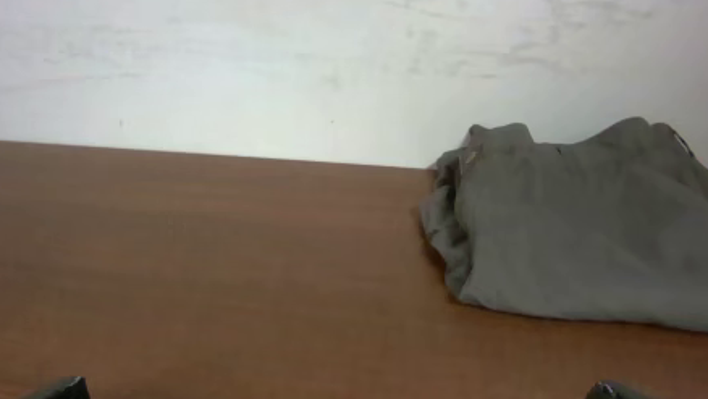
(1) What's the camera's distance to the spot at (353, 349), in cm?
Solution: ~35.3 centimeters.
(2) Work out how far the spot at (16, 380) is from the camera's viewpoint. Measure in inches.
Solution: ~12.4 inches.
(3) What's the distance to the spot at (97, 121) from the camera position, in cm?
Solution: ~64.5 centimeters.
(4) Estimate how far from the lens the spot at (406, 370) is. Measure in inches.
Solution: ~13.3 inches.
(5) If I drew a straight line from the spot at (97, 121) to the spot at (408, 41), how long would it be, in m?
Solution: ~0.392 meters.
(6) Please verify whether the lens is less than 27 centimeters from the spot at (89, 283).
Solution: Nope.
